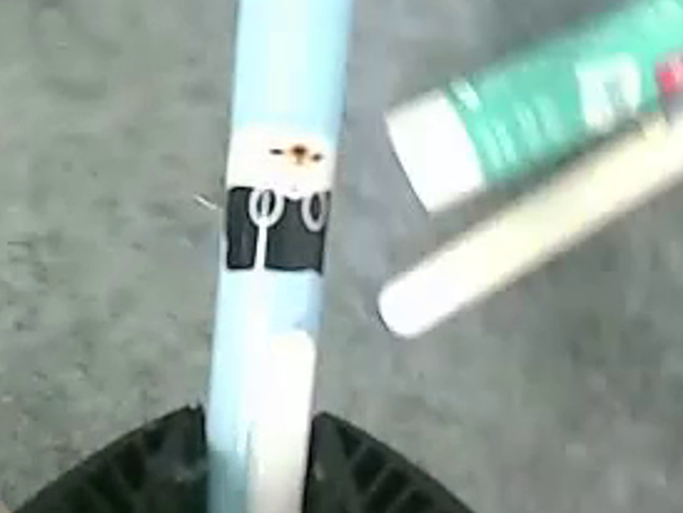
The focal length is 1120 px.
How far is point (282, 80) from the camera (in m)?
0.121
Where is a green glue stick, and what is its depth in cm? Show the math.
Position in the image: (492, 128)
Edges: (588, 27), (633, 119)
Size in the image = √((633 - 588)² + (119 - 27)²) = 102 px
Physical size ≈ 2.0 cm
Depth = focal length · physical size / size in the image = 1120 · 2.0 / 102 = 22.0 cm
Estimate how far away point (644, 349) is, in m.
0.245
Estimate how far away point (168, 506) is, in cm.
11.5
